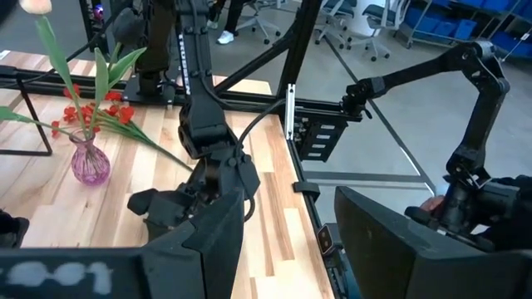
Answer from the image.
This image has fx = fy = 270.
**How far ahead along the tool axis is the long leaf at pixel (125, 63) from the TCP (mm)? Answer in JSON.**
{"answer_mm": 314}

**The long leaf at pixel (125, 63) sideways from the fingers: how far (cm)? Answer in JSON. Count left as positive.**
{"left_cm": 22.0}

